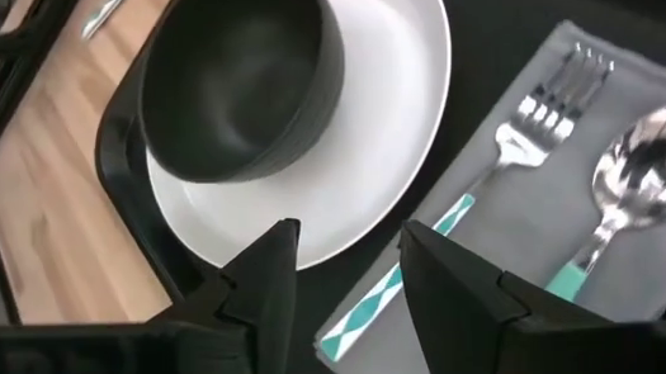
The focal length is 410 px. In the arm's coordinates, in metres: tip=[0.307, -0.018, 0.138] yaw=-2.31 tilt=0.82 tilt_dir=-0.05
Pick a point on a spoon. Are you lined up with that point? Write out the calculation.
Spoon: pixel (653, 167)
Going straight down, the gripper lands at: (482, 257)
Error right in the image ≈ 0.079 m
Error up in the image ≈ 0.040 m
Image right, in the arm's axes = (cos(yaw), sin(yaw)) = (cos(-2.31), sin(-2.31)) = (-0.674, -0.739)
Image up, in the arm's axes = (-sin(yaw), cos(yaw)) = (0.739, -0.674)
Move = error right * image right + error up * image up = 0.079 * (-0.674, -0.739) + 0.040 * (0.739, -0.674) = (-0.024, -0.085) m
Target = tip + move = (0.307, -0.018) + (-0.024, -0.085) = (0.283, -0.103) m
Distance to move = sqrt((-0.024)^2 + (-0.085)^2) = 0.088 m
Lined up (within 0.02 m)? 0.088 >= 0.02, so no
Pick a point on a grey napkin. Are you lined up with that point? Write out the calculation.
Grey napkin: pixel (527, 226)
Going straight down, the gripper lands at: (482, 257)
Error right in the image ≈ 0.023 m
Error up in the image ≈ 0.015 m
Image right, in the arm's axes = (cos(yaw), sin(yaw)) = (cos(-2.31), sin(-2.31)) = (-0.674, -0.739)
Image up, in the arm's axes = (-sin(yaw), cos(yaw)) = (0.739, -0.674)
Move = error right * image right + error up * image up = 0.023 * (-0.674, -0.739) + 0.015 * (0.739, -0.674) = (-0.004, -0.027) m
Target = tip + move = (0.307, -0.018) + (-0.004, -0.027) = (0.303, -0.045) m
Distance to move = sqrt((-0.004)^2 + (-0.027)^2) = 0.027 m
Lined up (within 0.02 m)? 0.027 >= 0.02, so no
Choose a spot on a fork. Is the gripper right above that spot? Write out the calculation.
Fork: pixel (538, 128)
Going straight down, the gripper lands at: (482, 257)
Error right in the image ≈ 0.034 m
Error up in the image ≈ 0.067 m
Image right, in the arm's axes = (cos(yaw), sin(yaw)) = (cos(-2.31), sin(-2.31)) = (-0.674, -0.739)
Image up, in the arm's axes = (-sin(yaw), cos(yaw)) = (0.739, -0.674)
Move = error right * image right + error up * image up = 0.034 * (-0.674, -0.739) + 0.067 * (0.739, -0.674) = (0.027, -0.070) m
Target = tip + move = (0.307, -0.018) + (0.027, -0.070) = (0.334, -0.088) m
Distance to move = sqrt(0.027^2 + (-0.070)^2) = 0.075 m
Lined up (within 0.02 m)? 0.075 >= 0.02, so no
